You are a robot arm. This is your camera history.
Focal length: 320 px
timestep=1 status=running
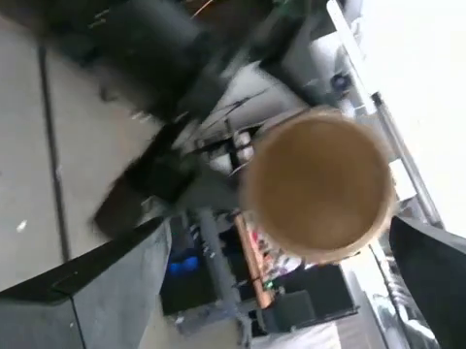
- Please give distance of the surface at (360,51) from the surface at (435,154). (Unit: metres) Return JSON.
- {"estimate_m": 1.68}
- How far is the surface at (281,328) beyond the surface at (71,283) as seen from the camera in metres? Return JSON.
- {"estimate_m": 4.31}
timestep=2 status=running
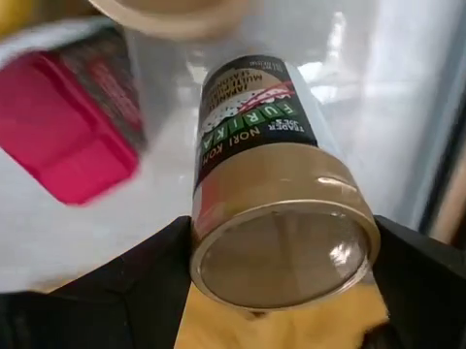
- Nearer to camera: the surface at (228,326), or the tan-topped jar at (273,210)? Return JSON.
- {"estimate": "tan-topped jar at (273,210)"}
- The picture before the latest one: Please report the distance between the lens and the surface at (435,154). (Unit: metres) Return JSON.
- {"estimate_m": 3.33}
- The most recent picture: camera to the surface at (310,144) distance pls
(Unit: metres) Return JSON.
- {"estimate_m": 0.10}
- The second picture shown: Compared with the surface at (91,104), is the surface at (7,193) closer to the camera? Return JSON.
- {"estimate": false}
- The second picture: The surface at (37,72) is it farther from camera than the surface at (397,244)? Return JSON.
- {"estimate": true}
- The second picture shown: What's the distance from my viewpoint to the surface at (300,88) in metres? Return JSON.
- {"estimate_m": 0.13}
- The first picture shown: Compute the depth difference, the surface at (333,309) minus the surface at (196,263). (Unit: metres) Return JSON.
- {"estimate_m": 0.97}
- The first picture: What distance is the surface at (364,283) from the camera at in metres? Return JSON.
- {"estimate_m": 4.10}
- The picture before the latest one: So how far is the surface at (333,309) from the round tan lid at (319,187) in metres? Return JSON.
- {"estimate_m": 4.21}
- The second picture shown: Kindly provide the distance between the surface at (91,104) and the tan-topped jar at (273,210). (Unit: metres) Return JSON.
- {"estimate_m": 0.10}
